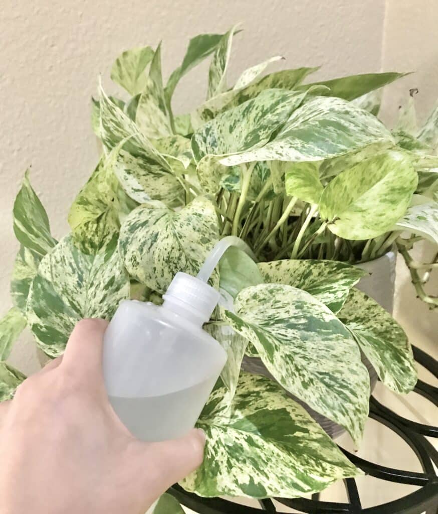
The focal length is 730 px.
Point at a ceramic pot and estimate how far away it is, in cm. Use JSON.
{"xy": [372, 289], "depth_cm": 54.7}
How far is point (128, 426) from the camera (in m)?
0.448
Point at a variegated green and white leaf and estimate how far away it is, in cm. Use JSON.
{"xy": [264, 445], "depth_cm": 45.5}
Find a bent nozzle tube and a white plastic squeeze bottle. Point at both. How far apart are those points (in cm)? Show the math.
Bent nozzle tube: at (220, 253), depth ≈ 44.9 cm
White plastic squeeze bottle: at (165, 355), depth ≈ 44.0 cm
Difference across the image ≈ 7.0 cm
Depth difference = 44.9 − 44.0 = 0.9 cm
Straight-line distance = √(difference across the image² + depth difference²) = √(7.0² + 0.9²) = 7.1 cm
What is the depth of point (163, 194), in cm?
49.7
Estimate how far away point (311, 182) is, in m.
0.454
